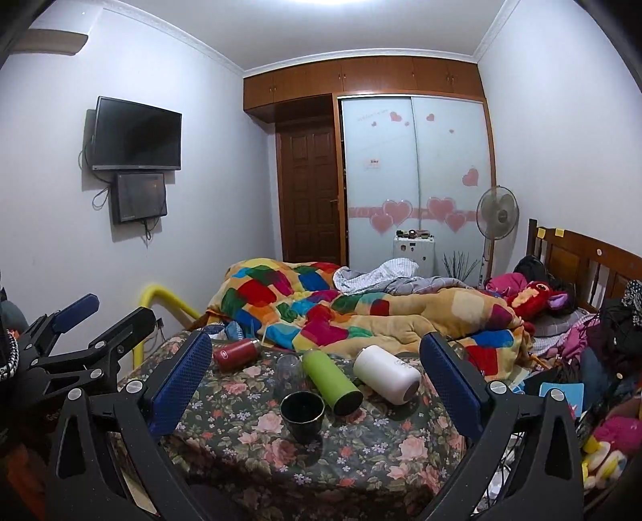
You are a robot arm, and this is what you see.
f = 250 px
The depth at point x=158, y=376 is 9 centimetres.
The range from the camera to point x=352, y=128 is 215 centimetres.
Of point x=384, y=80 and point x=174, y=323, the one farther from the camera is point x=384, y=80.
Along the camera's viewing axis, point x=192, y=91 is 152 centimetres out.
The depth of point x=504, y=278 is 121 centimetres.
Point x=236, y=131 has a depth from the camera of 226 centimetres.
